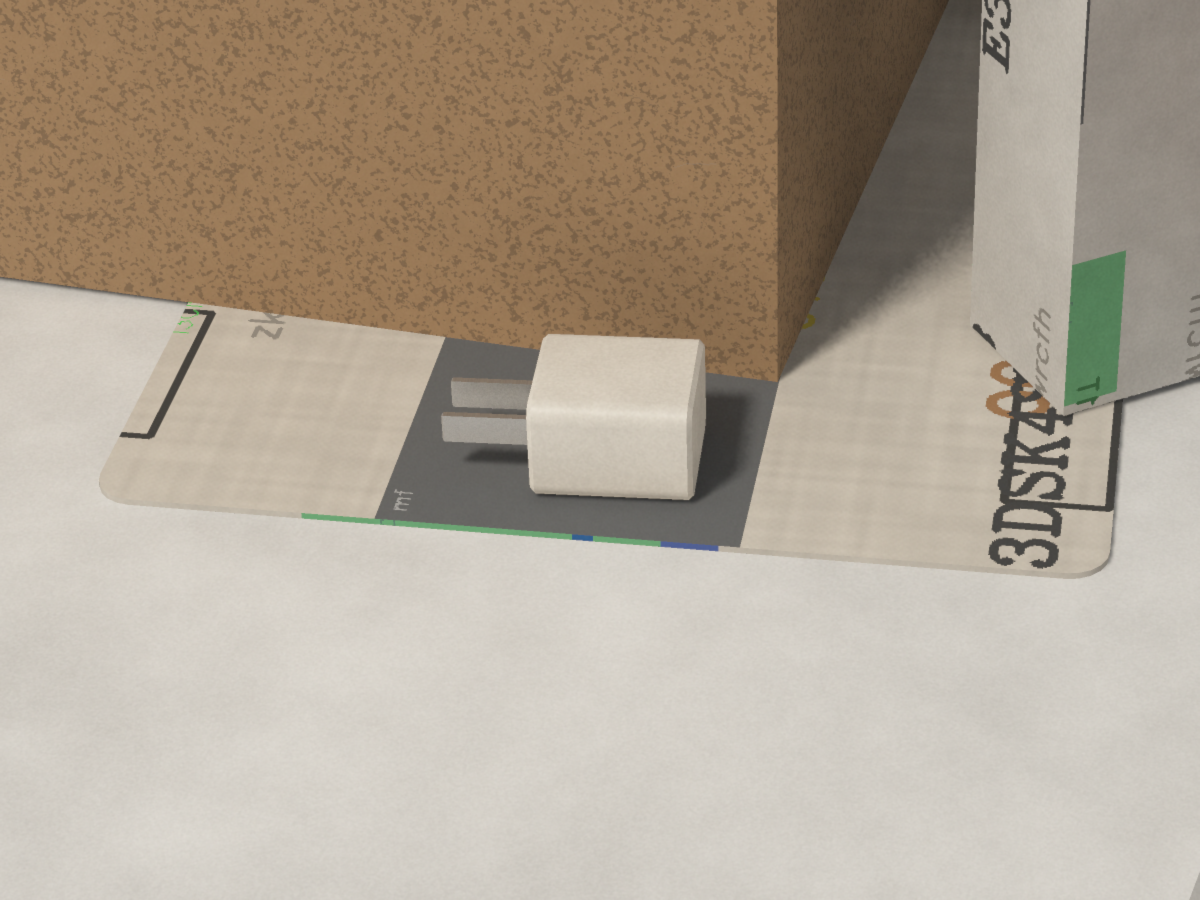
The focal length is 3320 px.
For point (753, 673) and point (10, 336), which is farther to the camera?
point (10, 336)

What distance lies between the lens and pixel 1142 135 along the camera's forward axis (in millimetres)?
661

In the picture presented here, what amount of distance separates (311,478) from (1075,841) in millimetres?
184

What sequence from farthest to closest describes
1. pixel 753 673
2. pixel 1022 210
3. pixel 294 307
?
1. pixel 294 307
2. pixel 1022 210
3. pixel 753 673

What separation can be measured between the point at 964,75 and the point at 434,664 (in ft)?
0.840

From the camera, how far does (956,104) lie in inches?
31.69

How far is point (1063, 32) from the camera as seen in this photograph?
650 mm

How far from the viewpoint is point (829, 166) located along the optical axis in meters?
0.730

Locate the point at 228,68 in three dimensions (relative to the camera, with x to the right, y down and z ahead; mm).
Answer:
(-79, -81, 703)

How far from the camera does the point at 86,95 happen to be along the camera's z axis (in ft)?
2.355

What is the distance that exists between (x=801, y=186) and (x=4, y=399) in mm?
177

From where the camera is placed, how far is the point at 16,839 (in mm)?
597

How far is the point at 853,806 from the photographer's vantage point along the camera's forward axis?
0.597 meters

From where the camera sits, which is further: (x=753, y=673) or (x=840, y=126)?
(x=840, y=126)

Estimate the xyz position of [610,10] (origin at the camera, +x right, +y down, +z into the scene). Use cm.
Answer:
(0.2, -8.8, 66.8)

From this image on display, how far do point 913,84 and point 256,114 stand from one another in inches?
7.26

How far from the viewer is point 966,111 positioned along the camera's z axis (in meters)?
0.802

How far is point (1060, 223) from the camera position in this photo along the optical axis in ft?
2.203

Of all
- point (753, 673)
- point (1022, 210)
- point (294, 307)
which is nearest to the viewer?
point (753, 673)

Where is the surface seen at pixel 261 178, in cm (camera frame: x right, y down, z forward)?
(-7.3, -5.9, 71.7)

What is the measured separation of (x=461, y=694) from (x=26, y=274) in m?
0.183
